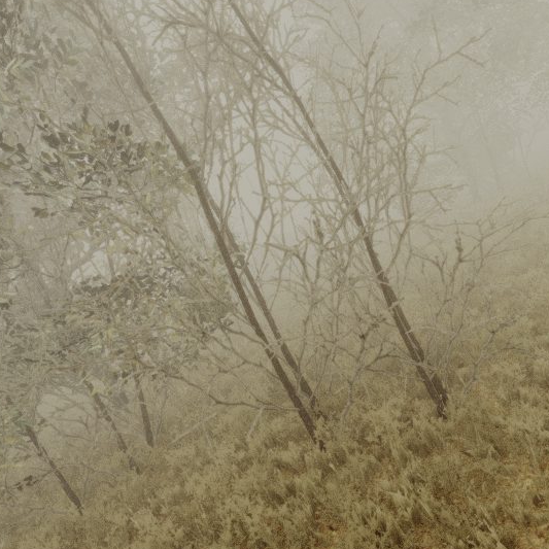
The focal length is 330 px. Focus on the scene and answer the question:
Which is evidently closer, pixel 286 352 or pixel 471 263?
pixel 286 352

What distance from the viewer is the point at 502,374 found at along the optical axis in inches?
174

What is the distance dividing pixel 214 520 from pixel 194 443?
88.7 inches

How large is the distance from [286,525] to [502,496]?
2349mm

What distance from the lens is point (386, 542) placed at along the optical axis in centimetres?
338

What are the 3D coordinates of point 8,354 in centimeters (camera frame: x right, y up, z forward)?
(-527, -159, 673)

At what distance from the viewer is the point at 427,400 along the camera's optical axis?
5.38m

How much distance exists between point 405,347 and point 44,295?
24.2 feet

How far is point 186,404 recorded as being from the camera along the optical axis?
7.80 metres

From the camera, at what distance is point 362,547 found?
3.29 m

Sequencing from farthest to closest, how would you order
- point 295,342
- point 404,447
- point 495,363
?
point 295,342 → point 495,363 → point 404,447

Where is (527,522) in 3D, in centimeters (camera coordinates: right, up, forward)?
(244, -239, 317)

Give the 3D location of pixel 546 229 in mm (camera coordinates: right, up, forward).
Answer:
(8093, 1348, 9570)

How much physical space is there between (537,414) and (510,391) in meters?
0.70

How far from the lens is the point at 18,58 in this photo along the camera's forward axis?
433 centimetres

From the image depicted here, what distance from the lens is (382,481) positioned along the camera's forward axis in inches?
159

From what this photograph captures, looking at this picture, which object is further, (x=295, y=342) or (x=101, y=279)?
(x=295, y=342)

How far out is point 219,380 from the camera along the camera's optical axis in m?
9.19

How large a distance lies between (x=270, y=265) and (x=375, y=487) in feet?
97.2

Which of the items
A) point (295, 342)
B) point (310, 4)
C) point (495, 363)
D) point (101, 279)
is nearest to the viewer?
point (495, 363)

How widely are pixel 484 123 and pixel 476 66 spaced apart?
10.2 ft

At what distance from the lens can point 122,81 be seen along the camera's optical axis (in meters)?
7.46

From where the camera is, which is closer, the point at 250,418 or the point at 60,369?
the point at 60,369
